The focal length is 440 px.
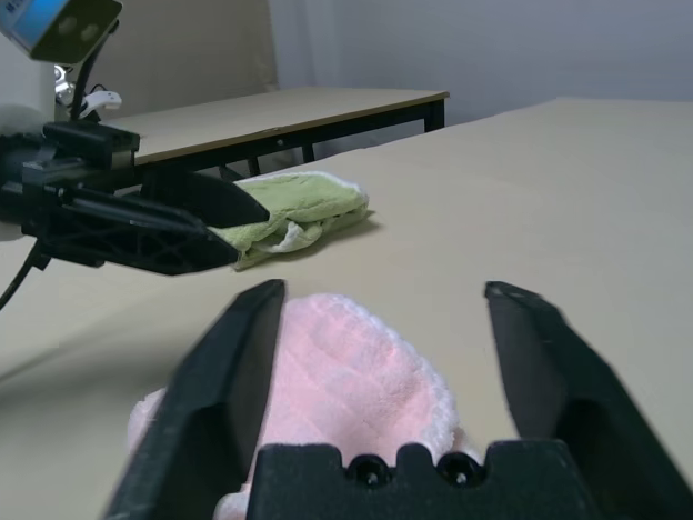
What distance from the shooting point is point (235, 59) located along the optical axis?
233.9cm

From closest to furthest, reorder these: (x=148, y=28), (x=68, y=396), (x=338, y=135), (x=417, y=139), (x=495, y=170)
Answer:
(x=68, y=396) < (x=495, y=170) < (x=417, y=139) < (x=338, y=135) < (x=148, y=28)

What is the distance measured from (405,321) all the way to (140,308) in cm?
22.2

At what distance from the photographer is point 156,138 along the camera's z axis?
1.21 meters

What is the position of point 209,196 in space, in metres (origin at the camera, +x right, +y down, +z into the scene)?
(-0.082, -0.039, 0.263)

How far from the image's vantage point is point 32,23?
0.19m

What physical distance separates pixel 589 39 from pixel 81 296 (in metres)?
1.34

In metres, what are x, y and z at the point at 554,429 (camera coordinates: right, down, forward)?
(0.040, 0.033, 0.085)

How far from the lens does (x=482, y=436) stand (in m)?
0.21

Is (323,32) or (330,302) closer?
(330,302)

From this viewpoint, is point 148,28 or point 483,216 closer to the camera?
point 483,216

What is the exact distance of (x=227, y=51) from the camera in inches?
90.64

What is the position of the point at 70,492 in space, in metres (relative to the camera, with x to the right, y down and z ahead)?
(-0.133, 0.112, 0.207)

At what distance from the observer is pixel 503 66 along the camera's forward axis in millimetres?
1427

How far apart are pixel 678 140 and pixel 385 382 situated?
70.5cm

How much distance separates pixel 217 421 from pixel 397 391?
0.11 metres

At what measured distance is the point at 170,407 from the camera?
7.8 centimetres

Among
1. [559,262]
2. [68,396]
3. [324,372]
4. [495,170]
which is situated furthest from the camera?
[495,170]

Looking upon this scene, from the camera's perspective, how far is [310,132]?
121.4 centimetres

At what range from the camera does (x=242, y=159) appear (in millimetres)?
1129

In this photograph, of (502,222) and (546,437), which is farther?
(502,222)

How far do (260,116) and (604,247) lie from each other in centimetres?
121.7
